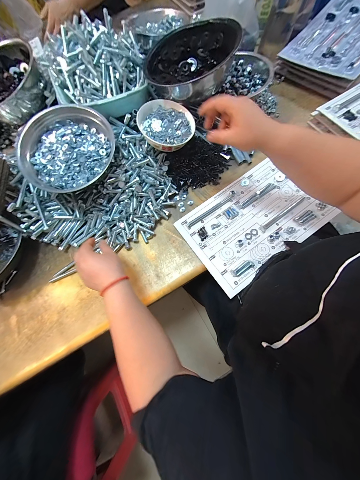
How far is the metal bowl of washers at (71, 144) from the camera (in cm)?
39.4
